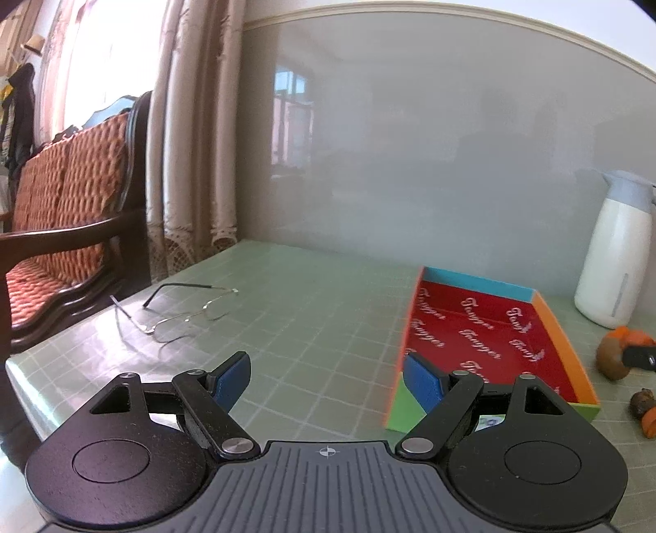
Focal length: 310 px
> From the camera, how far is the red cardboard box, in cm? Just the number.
35.7
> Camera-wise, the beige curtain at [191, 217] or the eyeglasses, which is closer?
eyeglasses
